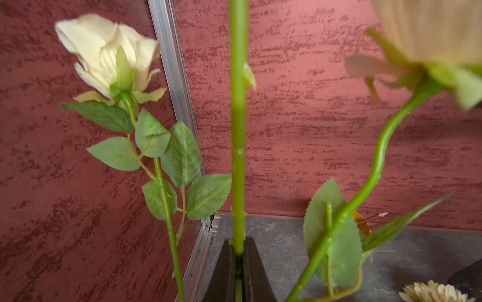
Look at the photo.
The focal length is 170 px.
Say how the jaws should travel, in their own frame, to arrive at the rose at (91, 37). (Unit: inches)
Relative to the jaws and in their own frame, the rose at (91, 37) is 4.7 in left, 4.0 in up and 3.9 in forward.
